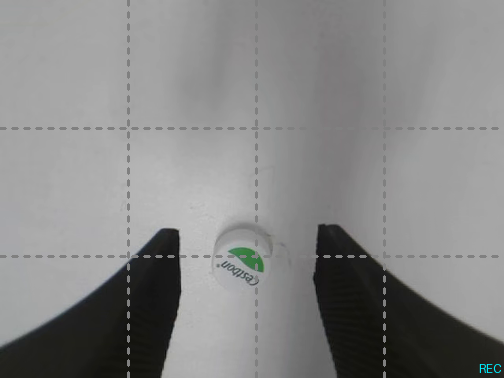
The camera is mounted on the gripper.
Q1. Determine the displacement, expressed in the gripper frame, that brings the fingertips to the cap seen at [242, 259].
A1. Left 0.3 cm, down 5.0 cm, forward 6.4 cm.

